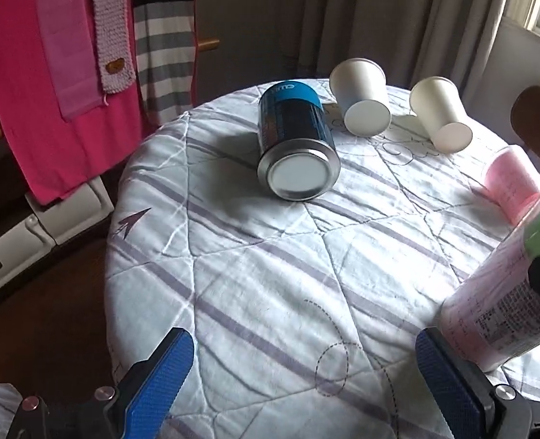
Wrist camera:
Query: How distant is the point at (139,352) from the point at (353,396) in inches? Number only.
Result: 5.0
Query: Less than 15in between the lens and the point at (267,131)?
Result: yes
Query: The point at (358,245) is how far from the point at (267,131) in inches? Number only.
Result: 4.4
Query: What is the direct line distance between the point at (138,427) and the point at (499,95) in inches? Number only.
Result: 39.2
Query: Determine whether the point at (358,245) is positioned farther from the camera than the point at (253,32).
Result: no
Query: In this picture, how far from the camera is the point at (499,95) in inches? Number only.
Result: 24.6
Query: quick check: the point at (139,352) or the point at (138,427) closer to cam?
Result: point at (138,427)
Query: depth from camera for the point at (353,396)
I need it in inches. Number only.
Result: 5.4
